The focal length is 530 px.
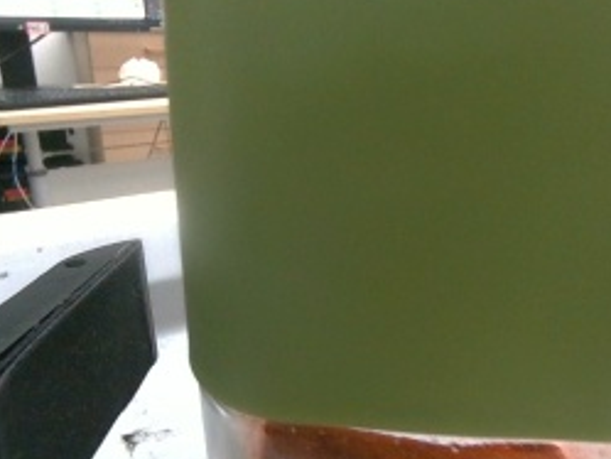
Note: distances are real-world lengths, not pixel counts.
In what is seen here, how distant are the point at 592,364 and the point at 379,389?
0.067ft

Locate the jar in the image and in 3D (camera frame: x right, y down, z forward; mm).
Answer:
(474, 173), at (14, -5, 43)

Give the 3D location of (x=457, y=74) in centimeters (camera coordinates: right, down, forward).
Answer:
(1.2, -1.2, 4.1)

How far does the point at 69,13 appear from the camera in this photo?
4.441 feet

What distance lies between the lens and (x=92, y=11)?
1.375m

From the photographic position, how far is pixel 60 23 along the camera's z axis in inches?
53.03

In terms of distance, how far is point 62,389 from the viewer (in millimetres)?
70

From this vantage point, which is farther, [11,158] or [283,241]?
[11,158]

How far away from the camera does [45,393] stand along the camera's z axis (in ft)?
0.217

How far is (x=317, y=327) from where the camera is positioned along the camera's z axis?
0.045 metres

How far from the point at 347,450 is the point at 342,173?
0.079 ft

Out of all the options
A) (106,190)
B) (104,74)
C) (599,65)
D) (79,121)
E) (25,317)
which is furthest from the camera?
(104,74)

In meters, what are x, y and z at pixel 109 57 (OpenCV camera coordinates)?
(-0.805, -0.712, 2.277)

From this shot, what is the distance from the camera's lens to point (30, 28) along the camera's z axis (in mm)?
1322

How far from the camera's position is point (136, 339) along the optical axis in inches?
3.52

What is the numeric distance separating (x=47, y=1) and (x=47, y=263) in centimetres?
127.7

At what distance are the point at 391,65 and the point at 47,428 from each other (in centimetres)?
5.8

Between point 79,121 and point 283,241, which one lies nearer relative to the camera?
point 283,241
